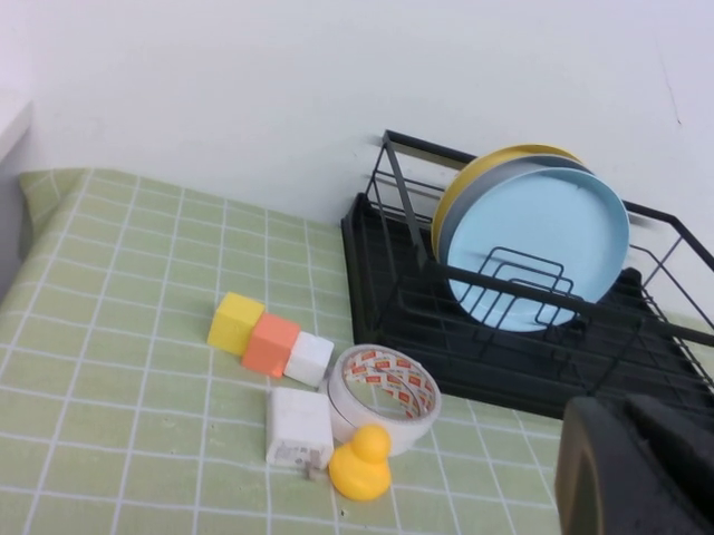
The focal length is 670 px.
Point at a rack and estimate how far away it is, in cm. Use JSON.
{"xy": [393, 300], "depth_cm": 60.6}
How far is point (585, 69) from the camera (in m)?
0.767
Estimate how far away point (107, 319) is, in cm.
55.6
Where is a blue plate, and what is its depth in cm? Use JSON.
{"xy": [547, 229], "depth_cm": 70.1}
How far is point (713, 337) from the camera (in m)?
0.638
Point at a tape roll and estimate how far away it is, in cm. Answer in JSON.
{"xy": [385, 368], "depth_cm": 59.7}
